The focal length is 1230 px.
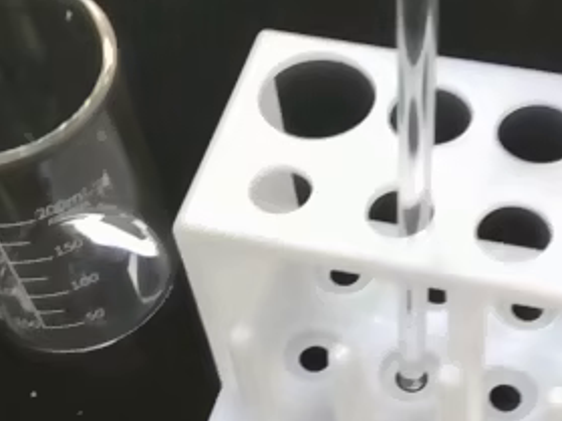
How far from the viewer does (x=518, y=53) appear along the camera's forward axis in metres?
0.445

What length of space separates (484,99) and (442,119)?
0.016m

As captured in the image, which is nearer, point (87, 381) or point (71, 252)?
point (71, 252)

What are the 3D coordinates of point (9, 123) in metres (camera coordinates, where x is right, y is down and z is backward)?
(-0.080, -0.025, -0.375)

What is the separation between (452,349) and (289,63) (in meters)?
0.089

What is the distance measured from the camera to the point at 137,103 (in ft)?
1.482

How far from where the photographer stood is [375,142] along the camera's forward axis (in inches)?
12.23

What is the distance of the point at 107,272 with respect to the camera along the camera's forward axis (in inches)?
14.50

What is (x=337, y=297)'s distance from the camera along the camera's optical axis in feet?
1.256

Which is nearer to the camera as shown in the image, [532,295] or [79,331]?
[532,295]

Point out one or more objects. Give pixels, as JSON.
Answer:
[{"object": "glossy beaker", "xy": [15, 174]}, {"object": "glass rod", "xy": [417, 71]}]

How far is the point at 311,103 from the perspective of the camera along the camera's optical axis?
0.338m

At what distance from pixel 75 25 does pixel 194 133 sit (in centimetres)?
10.0

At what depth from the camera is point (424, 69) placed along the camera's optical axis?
0.248 m

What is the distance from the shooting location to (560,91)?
315mm

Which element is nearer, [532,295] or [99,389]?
[532,295]

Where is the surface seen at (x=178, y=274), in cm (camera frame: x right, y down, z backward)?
(-3.3, 2.1, -40.2)
